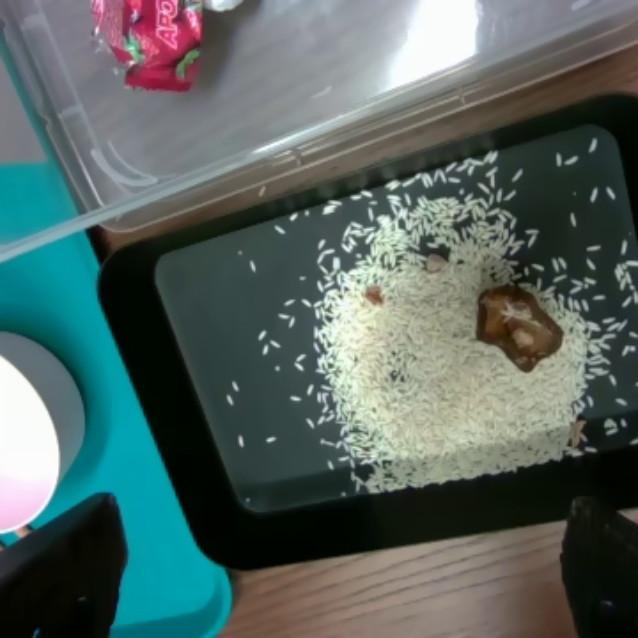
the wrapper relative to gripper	0.082 m left; 0.077 m up; 0.194 m forward
